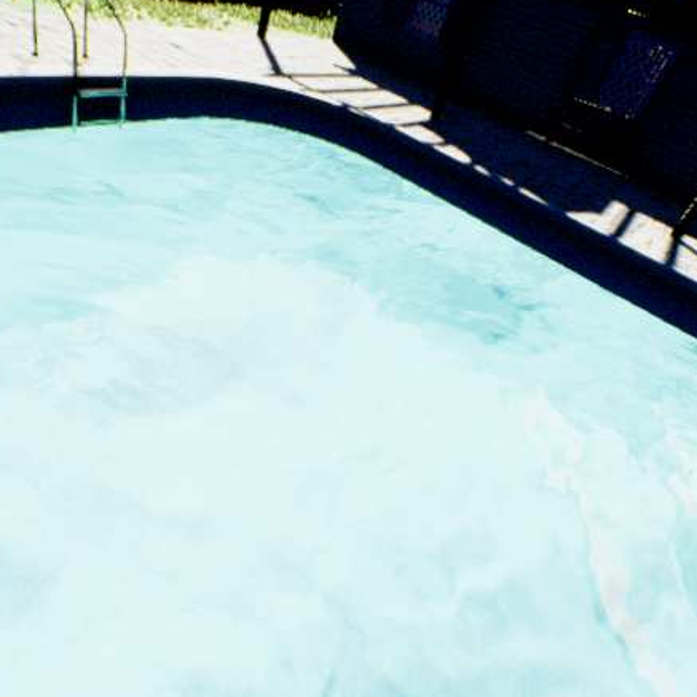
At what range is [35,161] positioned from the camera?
20.7 ft

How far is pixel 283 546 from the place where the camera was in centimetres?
524

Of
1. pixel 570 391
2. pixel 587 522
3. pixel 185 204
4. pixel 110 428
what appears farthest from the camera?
pixel 185 204

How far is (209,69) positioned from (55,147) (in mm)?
2950

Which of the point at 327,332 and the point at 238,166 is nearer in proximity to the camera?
the point at 327,332

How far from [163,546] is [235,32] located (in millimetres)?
10863

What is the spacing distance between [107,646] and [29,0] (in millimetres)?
9833

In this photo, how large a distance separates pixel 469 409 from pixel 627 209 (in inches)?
190

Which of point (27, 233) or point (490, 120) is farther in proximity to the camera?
point (490, 120)

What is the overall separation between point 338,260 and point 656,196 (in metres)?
6.77

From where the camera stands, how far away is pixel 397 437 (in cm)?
673

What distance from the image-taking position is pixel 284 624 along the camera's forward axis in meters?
4.75

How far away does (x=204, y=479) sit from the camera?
549 cm

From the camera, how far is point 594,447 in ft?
24.3

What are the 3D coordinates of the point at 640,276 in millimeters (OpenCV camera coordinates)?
(4163, -1055, 7250)

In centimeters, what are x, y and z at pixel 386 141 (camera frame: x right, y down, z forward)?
(66, -361, 847)

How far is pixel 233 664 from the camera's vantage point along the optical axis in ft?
14.5

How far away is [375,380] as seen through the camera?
740 cm

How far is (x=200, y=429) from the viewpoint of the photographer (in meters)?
5.90

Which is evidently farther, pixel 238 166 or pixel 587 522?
pixel 238 166

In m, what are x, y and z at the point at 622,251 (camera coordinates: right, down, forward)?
(3.90, -1.41, 7.18)

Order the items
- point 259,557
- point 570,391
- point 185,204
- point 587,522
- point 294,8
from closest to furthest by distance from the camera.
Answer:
point 259,557
point 587,522
point 570,391
point 185,204
point 294,8

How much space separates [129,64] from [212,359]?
14.7 ft
